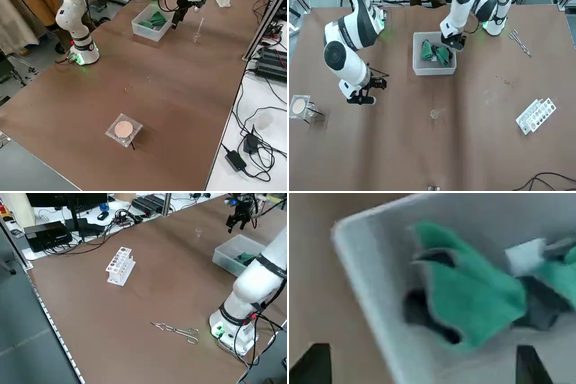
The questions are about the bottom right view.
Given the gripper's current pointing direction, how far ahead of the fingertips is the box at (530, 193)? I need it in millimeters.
Around 224 mm.
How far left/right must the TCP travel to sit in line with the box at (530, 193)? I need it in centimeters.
Right by 9.8 cm.
